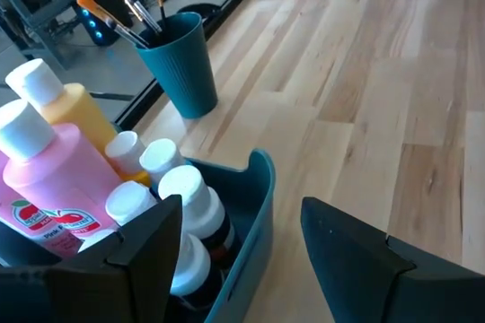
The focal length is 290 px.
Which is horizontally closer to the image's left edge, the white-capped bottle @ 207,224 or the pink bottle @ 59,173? the pink bottle
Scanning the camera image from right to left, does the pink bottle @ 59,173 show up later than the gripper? yes
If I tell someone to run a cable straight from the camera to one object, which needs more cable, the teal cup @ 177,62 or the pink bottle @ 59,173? the teal cup
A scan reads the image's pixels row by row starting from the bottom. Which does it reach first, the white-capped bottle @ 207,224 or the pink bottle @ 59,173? the white-capped bottle
